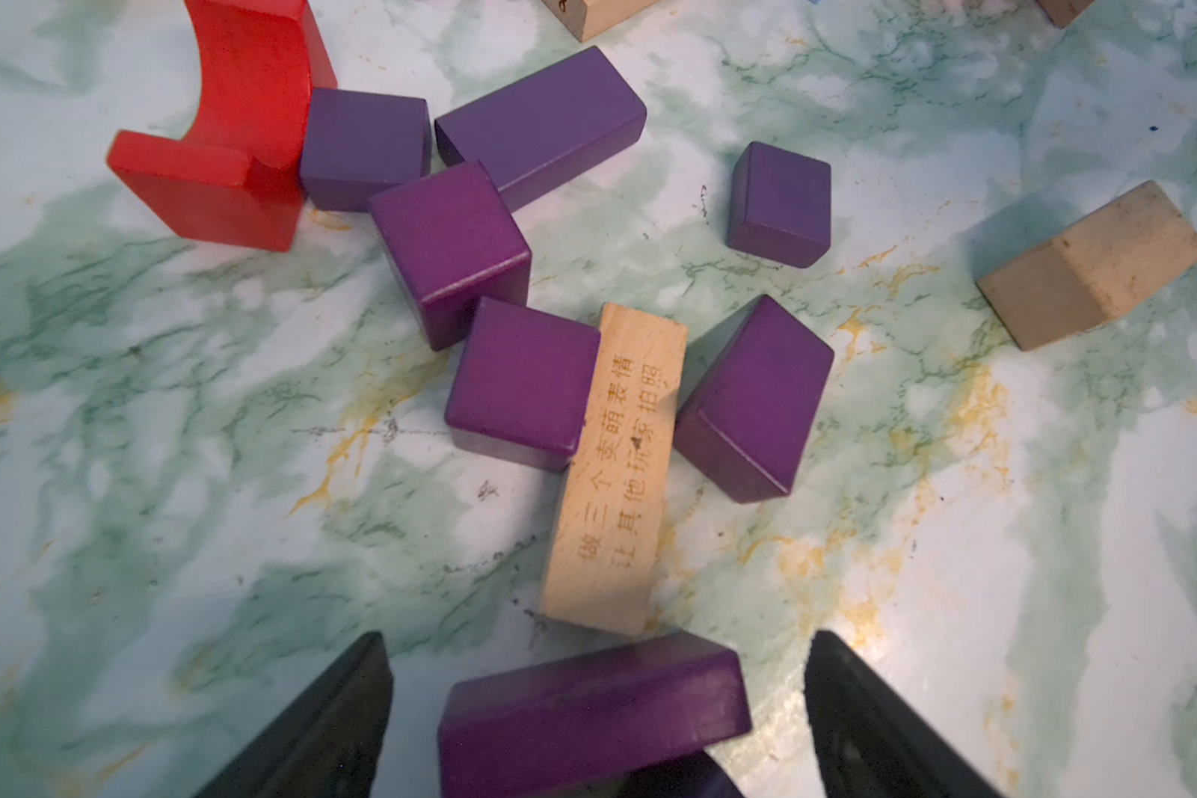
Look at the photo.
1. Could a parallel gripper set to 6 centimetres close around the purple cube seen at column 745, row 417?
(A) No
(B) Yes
(B) Yes
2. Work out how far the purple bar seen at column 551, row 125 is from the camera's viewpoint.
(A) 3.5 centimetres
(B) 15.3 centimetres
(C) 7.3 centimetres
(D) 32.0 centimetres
(B) 15.3 centimetres
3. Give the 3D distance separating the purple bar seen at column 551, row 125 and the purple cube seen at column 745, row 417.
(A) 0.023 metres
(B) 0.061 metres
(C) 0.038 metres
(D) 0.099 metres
(D) 0.099 metres
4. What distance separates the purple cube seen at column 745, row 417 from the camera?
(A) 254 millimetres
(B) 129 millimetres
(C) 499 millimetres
(B) 129 millimetres
